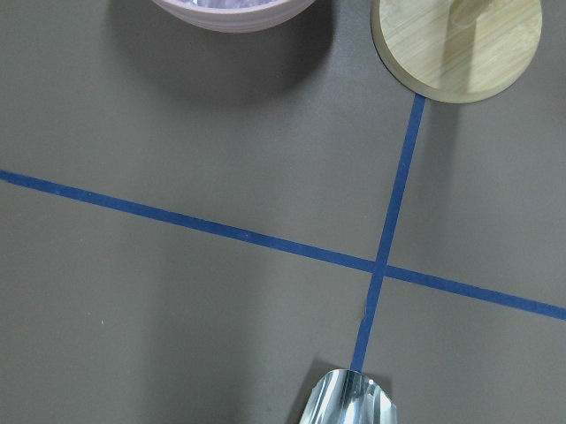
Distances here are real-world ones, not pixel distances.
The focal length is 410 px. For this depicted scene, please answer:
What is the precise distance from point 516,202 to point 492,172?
0.112 feet

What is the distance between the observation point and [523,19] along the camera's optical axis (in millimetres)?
357

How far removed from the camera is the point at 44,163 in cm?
35.7

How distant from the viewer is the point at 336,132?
362 millimetres

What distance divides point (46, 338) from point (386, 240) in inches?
11.97

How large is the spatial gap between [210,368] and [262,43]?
0.29m

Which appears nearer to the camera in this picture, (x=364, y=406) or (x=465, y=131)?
(x=364, y=406)

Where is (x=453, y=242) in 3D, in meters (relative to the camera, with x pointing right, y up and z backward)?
(0.147, -0.028, -0.357)

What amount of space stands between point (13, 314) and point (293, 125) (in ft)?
0.95

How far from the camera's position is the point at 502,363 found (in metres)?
0.35

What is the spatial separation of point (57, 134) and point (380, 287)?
31.2 cm

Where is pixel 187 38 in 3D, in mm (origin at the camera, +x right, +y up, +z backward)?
(-86, 155, -366)

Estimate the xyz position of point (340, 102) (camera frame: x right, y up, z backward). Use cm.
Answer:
(5.1, 9.6, -36.4)

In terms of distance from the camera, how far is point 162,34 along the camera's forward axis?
366 millimetres

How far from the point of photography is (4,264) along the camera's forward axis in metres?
0.35

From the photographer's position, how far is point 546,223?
1.176ft

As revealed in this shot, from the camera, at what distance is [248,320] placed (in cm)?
35.1

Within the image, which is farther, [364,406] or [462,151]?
[462,151]

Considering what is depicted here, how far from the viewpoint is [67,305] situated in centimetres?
35.0

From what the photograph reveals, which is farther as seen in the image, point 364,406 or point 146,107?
point 146,107

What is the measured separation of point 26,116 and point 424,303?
385mm
